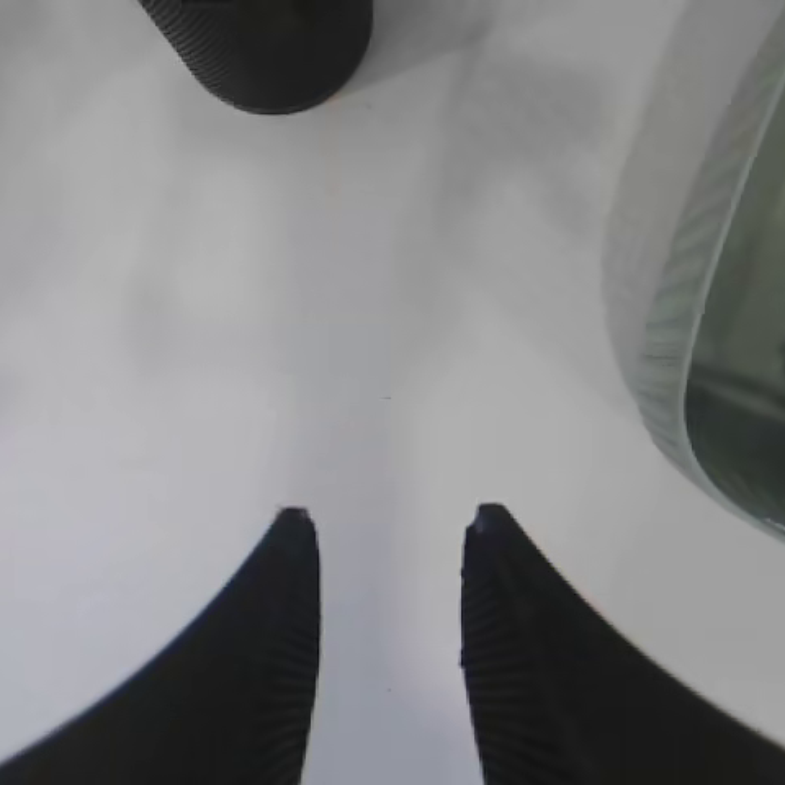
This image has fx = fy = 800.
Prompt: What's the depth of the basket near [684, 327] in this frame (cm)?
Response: 22.8

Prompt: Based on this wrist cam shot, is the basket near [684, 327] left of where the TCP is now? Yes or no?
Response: No.

